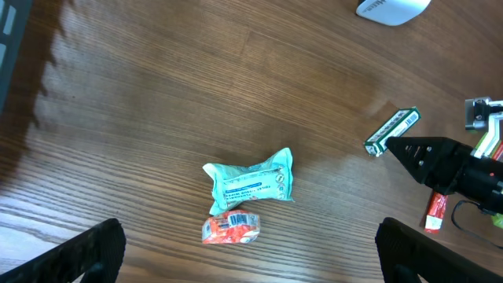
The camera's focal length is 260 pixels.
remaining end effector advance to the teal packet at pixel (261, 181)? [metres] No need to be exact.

0.21 m.

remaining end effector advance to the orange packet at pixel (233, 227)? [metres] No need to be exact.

0.18 m.

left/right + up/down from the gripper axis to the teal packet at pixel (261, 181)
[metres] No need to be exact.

Right: 0.01 m; down: 0.12 m.

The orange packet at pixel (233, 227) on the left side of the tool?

Yes.

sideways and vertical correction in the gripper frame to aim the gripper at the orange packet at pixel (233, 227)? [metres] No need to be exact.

Left: 0.03 m; down: 0.17 m.

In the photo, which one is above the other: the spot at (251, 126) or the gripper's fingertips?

The spot at (251, 126).

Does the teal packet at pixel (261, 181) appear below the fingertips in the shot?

No.

